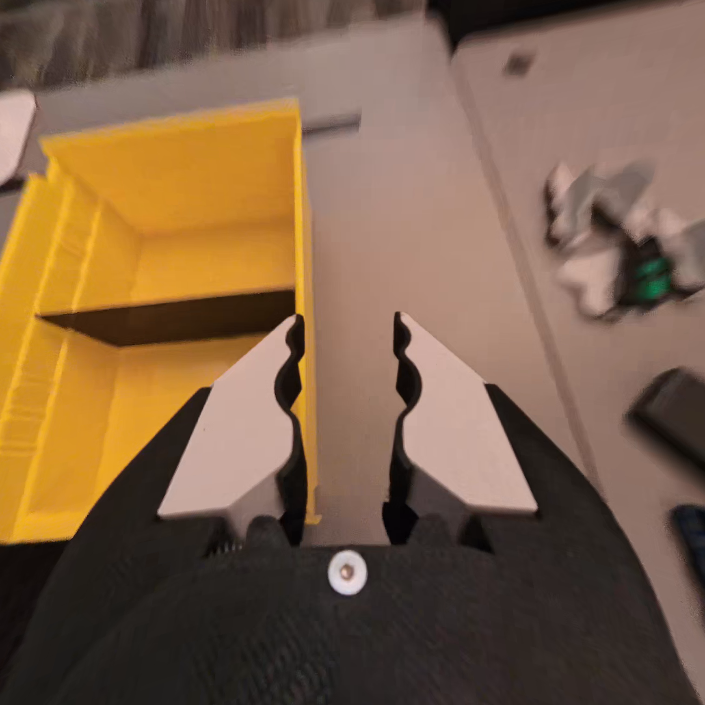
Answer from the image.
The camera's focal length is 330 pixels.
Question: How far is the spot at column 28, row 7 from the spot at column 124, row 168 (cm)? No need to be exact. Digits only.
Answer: 311

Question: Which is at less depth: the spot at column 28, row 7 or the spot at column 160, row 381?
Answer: spot at column 160, row 381

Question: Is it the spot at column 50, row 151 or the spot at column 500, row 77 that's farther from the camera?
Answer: spot at column 500, row 77

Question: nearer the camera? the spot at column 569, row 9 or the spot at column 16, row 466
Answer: spot at column 16, row 466

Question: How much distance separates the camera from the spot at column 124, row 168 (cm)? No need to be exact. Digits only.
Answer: 28

